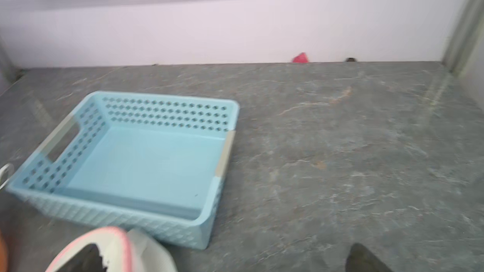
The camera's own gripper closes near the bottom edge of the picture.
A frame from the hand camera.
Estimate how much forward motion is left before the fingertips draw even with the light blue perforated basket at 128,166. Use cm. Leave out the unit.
32
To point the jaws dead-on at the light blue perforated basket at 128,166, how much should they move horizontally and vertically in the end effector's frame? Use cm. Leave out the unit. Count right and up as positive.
[-17, -21]
